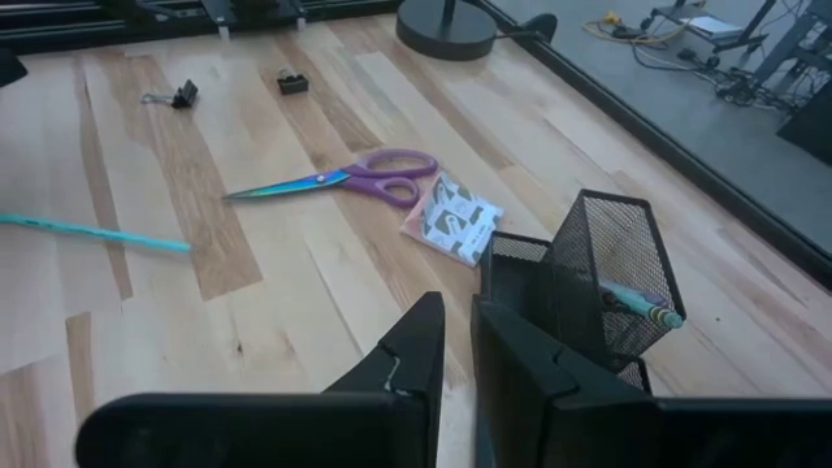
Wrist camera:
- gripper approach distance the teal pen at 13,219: 23 centimeters
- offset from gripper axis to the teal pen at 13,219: 34 centimeters left / 5 centimeters down
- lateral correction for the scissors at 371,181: left
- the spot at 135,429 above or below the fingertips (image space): below
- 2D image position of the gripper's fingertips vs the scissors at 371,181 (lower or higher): lower
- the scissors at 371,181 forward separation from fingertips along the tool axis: 32 centimeters
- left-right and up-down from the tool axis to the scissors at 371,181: 6 centimeters left / 4 centimeters down
